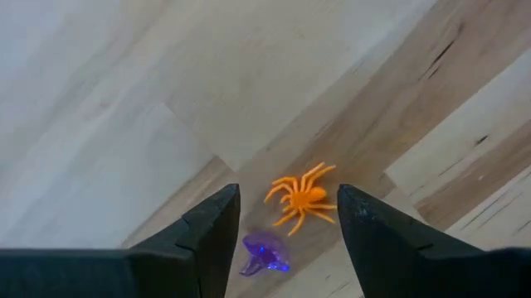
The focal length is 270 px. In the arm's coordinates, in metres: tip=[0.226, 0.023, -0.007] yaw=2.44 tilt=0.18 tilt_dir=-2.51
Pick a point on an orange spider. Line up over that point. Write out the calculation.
Orange spider: pixel (303, 196)
Spot straight below the gripper: (290, 194)
Gap right in the picture ≈ 0.006 m
Gap up in the picture ≈ -0.001 m
Picture right, in the arm's axes = (cos(yaw), sin(yaw)) = (cos(2.44), sin(2.44)) = (-0.764, 0.645)
Picture up, in the arm's axes = (-sin(yaw), cos(yaw)) = (-0.645, -0.764)
Move = gap right * picture right + gap up * picture up = 0.006 * (-0.764, 0.645) + (-0.001) * (-0.645, -0.764) = (-0.004, 0.005) m
New position = tip + move = (0.226, 0.023) + (-0.004, 0.005) = (0.222, 0.028) m
Length of the move = sqrt((-0.004)^2 + 0.005^2) = 0.006 m
Lined up before moving (within 0.02 m)? 0.006 < 0.02, so yes
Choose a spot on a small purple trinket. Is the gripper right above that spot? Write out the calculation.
Small purple trinket: pixel (265, 253)
Spot straight below the gripper: (290, 194)
Gap right in the picture ≈ -0.010 m
Gap up in the picture ≈ -0.030 m
Picture right, in the arm's axes = (cos(yaw), sin(yaw)) = (cos(2.44), sin(2.44)) = (-0.764, 0.645)
Picture up, in the arm's axes = (-sin(yaw), cos(yaw)) = (-0.645, -0.764)
Move = gap right * picture right + gap up * picture up = -0.010 * (-0.764, 0.645) + (-0.030) * (-0.645, -0.764) = (0.027, 0.016) m
New position = tip + move = (0.226, 0.023) + (0.027, 0.016) = (0.253, 0.039) m
Length of the move = sqrt(0.027^2 + 0.016^2) = 0.031 m
Lined up (within 0.02 m)? 0.031 >= 0.02, so no
